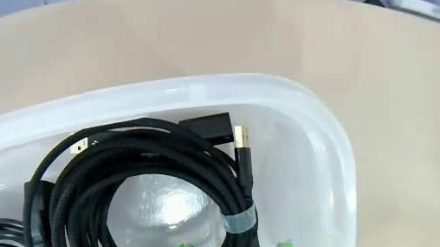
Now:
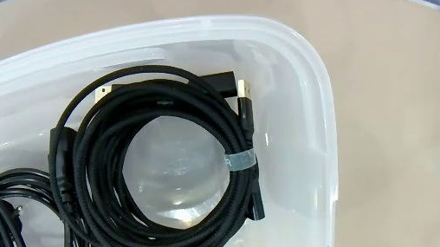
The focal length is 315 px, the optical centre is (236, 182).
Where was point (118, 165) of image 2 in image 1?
[101, 218]
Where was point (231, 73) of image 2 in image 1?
[226, 114]
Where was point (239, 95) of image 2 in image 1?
[236, 145]
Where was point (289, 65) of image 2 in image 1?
[304, 139]
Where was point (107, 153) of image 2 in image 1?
[88, 210]
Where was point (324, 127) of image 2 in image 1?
[342, 210]
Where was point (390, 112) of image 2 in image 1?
[399, 142]
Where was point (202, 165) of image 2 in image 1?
[194, 212]
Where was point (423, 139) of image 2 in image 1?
[432, 168]
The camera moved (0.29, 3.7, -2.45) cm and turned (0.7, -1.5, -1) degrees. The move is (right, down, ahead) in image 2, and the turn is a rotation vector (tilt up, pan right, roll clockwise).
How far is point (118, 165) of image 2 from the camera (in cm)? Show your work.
Match in image 1: (101, 218)
Lens distortion: too large to triangulate
Depth ≈ 21.1 cm
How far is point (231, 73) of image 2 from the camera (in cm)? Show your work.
Match in image 1: (226, 114)
Lens distortion: too large to triangulate
Depth ≈ 20.6 cm
